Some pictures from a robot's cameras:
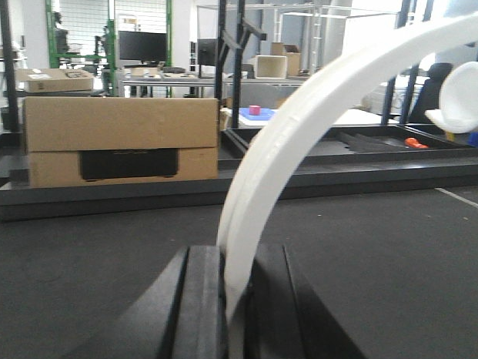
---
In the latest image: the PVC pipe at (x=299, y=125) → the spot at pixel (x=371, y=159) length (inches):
56
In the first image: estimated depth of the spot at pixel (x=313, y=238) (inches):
36
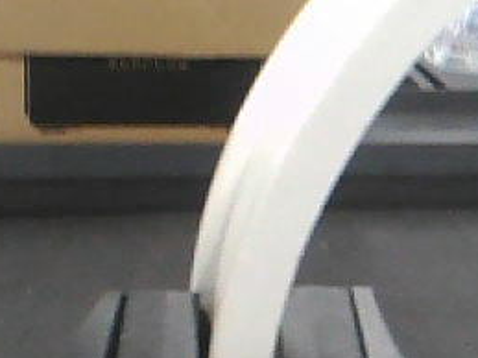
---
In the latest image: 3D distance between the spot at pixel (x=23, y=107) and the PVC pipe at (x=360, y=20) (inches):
33
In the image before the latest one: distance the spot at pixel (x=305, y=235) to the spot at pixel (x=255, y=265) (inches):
33
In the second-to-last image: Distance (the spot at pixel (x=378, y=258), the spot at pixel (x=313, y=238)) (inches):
6
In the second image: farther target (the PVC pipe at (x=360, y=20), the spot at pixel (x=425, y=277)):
spot at pixel (x=425, y=277)
